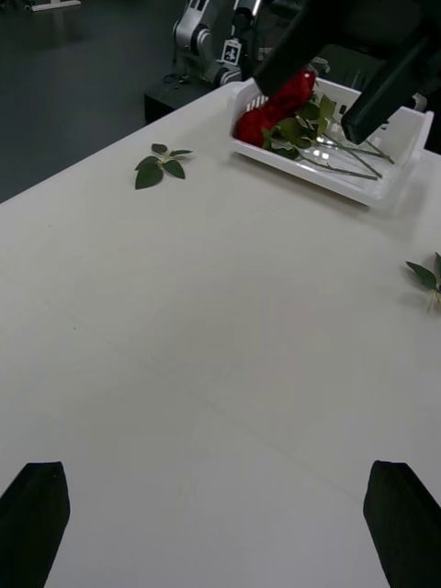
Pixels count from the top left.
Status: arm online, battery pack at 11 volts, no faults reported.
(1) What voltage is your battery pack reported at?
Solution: 11 volts
(2) What is the distance between the point at (130, 98) and the red flowers at (271, 108), measured point to point? Answer in a sentence.
Solution: The distance is about 227 cm.
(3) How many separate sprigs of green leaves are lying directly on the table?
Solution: There are two sprigs of leaves on the table.
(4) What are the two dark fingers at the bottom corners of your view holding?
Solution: Nothing
(5) Need to know the nearer one: the point at (103, 409) or the point at (411, 547). Answer in a sentence.
Solution: That would be the point at (411, 547).
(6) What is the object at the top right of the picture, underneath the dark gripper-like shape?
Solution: It is a white plastic basket.
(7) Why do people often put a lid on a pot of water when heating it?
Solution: A lid traps heat, so the water boils sooner.
(8) In this image, which is closer: the point at (226, 320) or the red flowers at (271, 108)? Tell me briefly.
Solution: Going with the point at (226, 320).
